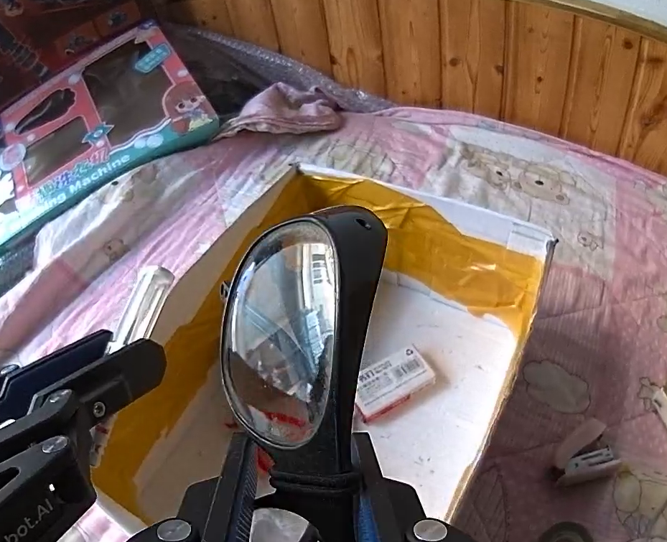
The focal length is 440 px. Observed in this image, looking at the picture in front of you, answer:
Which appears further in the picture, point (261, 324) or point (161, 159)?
point (161, 159)

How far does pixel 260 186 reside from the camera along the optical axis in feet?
1.887

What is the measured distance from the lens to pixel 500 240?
323 millimetres

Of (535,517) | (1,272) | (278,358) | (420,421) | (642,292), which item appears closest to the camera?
(278,358)

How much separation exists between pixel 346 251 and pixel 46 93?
0.766 metres

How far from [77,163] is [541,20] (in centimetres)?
66.6

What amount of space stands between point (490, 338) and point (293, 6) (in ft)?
1.889

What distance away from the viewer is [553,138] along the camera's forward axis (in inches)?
22.22

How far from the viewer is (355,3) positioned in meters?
0.573

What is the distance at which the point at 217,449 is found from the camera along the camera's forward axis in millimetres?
328

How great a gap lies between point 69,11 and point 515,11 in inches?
27.75

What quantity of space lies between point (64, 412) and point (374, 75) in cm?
67.1

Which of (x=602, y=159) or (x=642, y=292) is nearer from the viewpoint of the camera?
(x=642, y=292)

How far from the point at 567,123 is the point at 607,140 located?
0.063 m

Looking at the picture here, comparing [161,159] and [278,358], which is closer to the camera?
[278,358]

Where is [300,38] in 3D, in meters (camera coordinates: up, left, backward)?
(0.386, 0.046, -0.658)

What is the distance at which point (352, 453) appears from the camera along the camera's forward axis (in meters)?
0.101

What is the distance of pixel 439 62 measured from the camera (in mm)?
586

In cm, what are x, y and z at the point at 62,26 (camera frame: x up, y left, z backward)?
(45.5, 45.8, -58.9)

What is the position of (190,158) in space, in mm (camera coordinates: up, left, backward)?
(163, 197, -589)

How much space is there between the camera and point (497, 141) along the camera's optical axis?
0.584 meters

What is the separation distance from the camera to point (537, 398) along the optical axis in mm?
333

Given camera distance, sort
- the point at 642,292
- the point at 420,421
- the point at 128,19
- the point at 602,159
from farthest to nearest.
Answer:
the point at 128,19 > the point at 602,159 > the point at 642,292 > the point at 420,421
